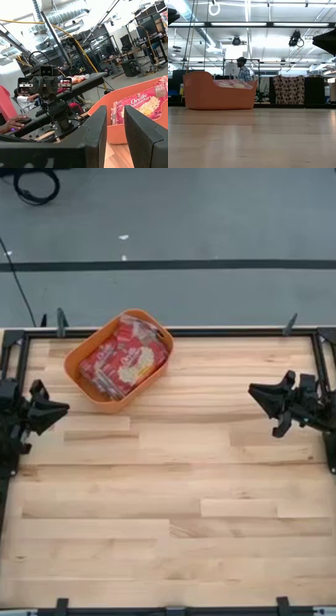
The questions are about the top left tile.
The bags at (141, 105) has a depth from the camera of four hundred eleven millimetres.
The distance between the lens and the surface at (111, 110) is five hundred fifteen millimetres.
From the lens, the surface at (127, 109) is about ninety-eight millimetres away.
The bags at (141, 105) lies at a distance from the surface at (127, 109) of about three hundred forty-four millimetres.
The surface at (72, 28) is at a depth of four thousand nine hundred thirty-one millimetres.
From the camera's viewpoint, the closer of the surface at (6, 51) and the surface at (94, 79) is the surface at (94, 79).
